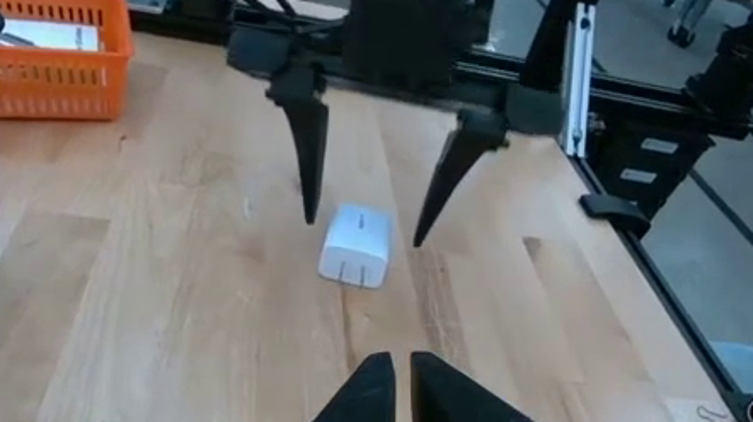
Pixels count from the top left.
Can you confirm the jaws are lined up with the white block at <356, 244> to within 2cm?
Nope
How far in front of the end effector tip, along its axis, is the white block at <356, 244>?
The white block at <356, 244>: 211mm.
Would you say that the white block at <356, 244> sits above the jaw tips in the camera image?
Yep.
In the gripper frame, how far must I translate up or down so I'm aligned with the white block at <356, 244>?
Move the gripper 38mm down.
